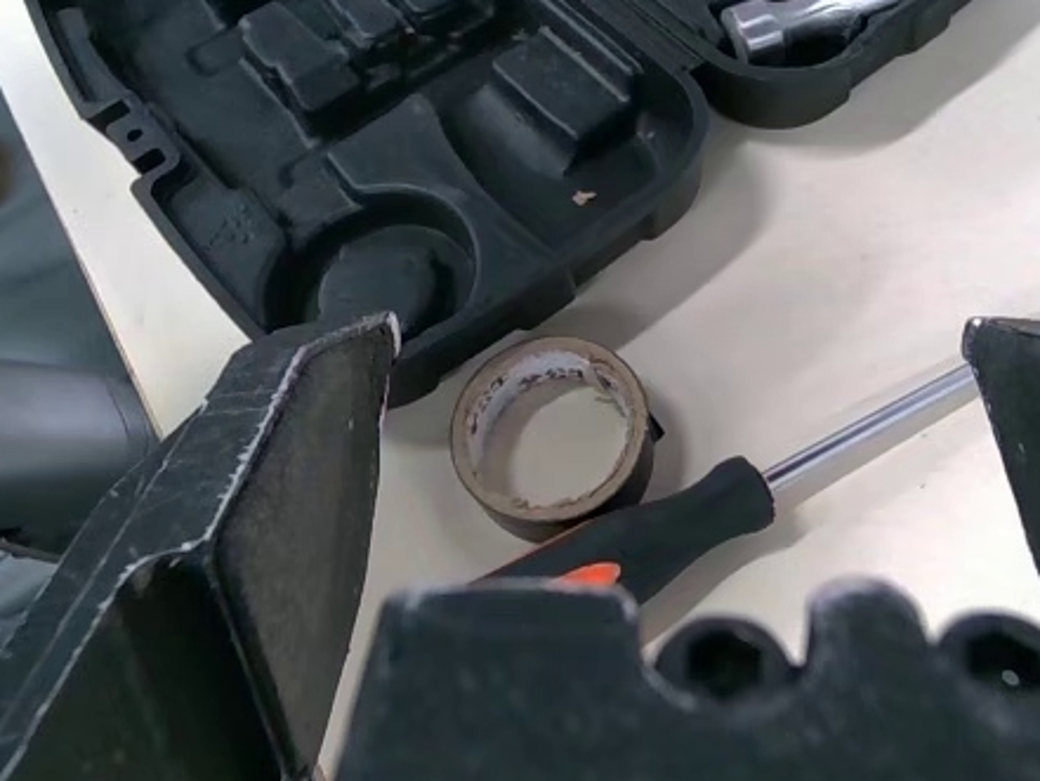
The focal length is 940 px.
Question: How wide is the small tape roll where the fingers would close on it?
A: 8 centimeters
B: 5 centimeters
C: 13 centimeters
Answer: B: 5 centimeters

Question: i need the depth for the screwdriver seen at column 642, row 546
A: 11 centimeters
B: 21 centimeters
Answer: B: 21 centimeters

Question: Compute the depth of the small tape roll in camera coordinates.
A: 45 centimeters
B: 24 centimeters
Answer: B: 24 centimeters

